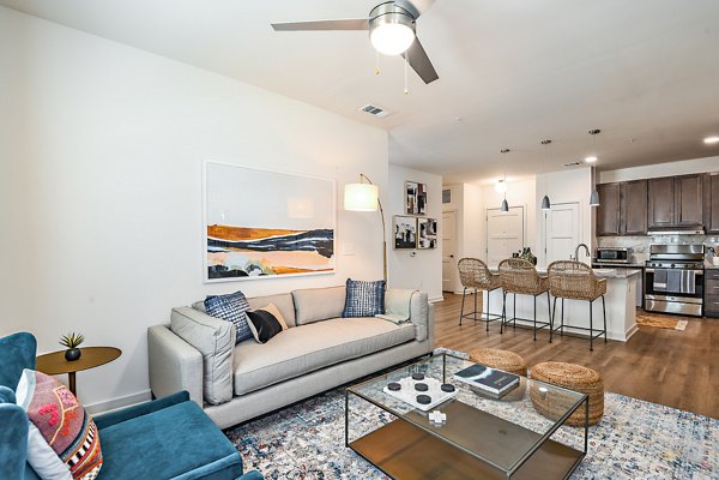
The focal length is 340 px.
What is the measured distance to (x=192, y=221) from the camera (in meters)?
2.98

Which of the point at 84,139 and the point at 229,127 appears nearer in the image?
the point at 84,139

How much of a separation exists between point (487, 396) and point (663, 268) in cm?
604

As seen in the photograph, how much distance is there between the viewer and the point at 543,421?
1761 mm

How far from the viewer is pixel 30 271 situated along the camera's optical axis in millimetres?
2318

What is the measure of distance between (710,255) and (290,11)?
7818 millimetres

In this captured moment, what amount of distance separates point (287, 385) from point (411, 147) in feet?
13.4

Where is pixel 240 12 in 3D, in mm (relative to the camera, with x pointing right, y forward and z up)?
(-798, 2307, 1520)

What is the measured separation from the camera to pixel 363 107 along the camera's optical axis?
12.7 ft

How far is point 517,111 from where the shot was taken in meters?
3.93

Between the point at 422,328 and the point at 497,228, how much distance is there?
582 cm

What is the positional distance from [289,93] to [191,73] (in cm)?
91

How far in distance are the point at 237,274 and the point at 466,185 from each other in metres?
6.56

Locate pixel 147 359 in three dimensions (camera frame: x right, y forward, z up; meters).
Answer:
(-1.68, 2.74, -0.95)

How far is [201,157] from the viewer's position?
304 cm

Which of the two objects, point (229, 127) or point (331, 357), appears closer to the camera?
point (331, 357)

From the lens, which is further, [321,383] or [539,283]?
[539,283]

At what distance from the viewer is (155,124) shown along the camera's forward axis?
2803 millimetres

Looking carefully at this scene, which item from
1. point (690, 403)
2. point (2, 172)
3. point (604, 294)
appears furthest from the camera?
point (604, 294)

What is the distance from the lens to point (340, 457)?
2.01 metres

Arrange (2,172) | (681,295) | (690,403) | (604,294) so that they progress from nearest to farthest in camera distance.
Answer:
(2,172) < (690,403) < (604,294) < (681,295)

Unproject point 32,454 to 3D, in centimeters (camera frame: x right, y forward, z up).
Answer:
(-96, 101, -63)

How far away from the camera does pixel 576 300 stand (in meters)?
4.63
